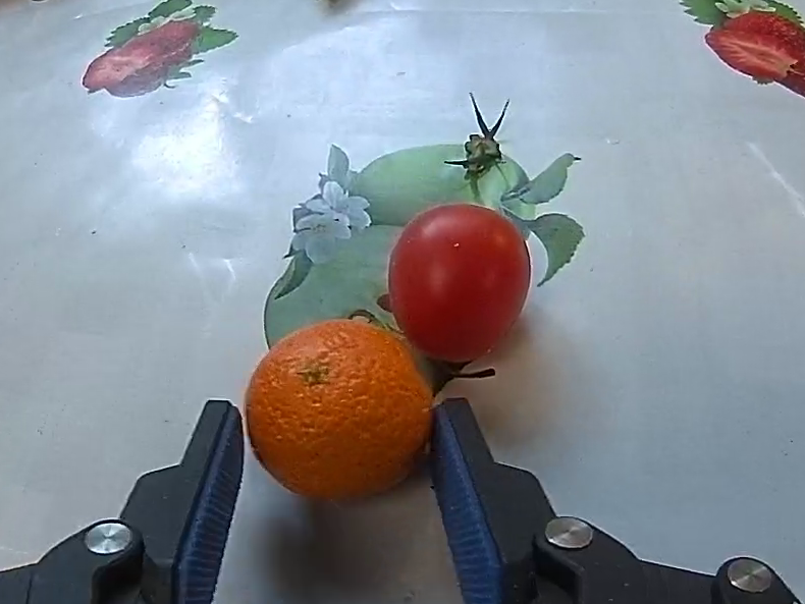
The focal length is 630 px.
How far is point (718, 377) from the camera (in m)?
0.121
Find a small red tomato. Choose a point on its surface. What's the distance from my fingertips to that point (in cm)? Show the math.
Where the fingertips would meet: at (337, 430), depth ≈ 12.9 cm
Small red tomato: at (460, 266), depth ≈ 12.5 cm
Forward = object depth - fingertip depth = 12.5 - 12.9 = -0.4 cm
Right of the fingertips ≈ 2.5 cm
Down from the fingertips ≈ -3.5 cm
Distance = √(forward² + right² + down²) = √((-0.4)² + 2.5² + (-3.5)²) = 4.3 cm
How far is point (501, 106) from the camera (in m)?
0.192
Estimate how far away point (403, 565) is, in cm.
11.3
